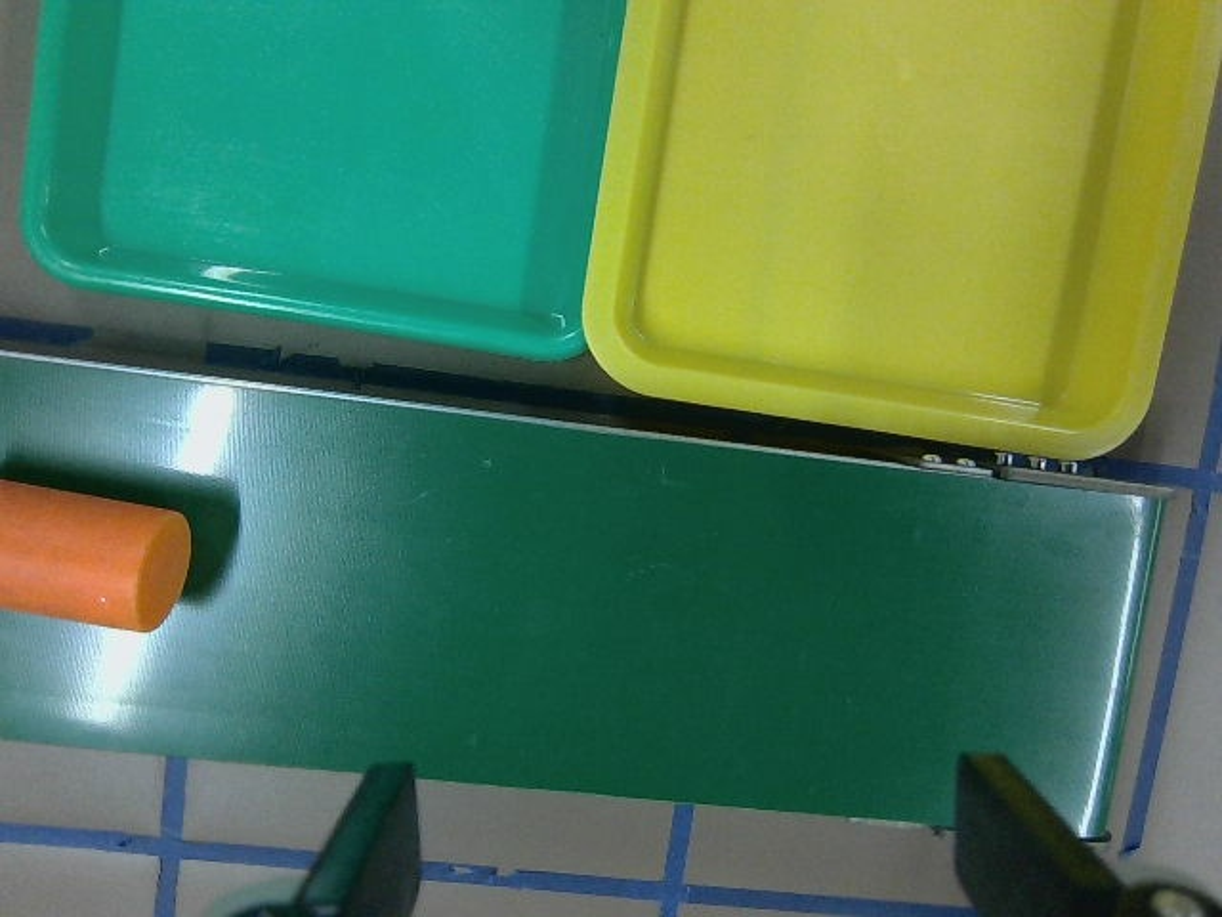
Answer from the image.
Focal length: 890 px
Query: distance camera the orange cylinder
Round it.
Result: roughly 12 in
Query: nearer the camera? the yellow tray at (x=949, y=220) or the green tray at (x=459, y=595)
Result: the green tray
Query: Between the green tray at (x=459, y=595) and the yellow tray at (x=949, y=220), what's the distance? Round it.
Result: roughly 11 in
